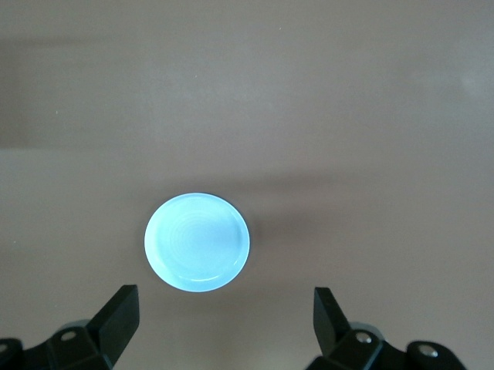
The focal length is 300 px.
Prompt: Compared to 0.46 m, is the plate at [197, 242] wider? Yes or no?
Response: no

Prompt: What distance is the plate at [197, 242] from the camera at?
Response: 21.4 in

